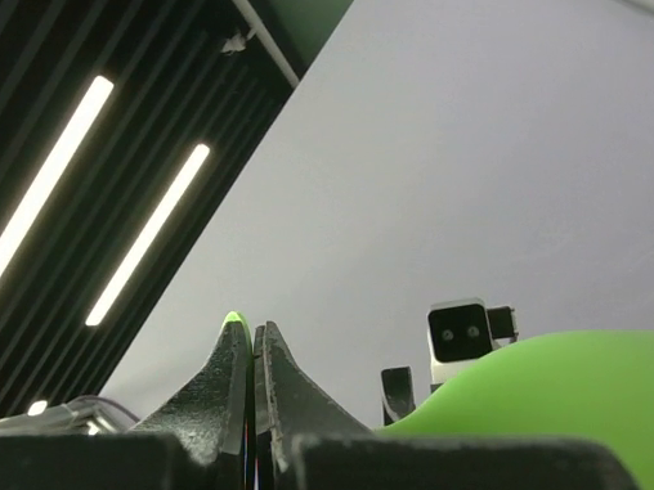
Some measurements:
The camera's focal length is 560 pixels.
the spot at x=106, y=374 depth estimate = 316.3cm
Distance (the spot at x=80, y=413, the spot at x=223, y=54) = 201.9cm
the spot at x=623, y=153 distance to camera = 82.7cm
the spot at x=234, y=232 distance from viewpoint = 94.0cm
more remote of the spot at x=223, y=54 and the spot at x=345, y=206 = the spot at x=223, y=54
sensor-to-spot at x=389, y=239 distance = 88.4cm
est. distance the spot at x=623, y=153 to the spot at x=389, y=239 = 33.8cm
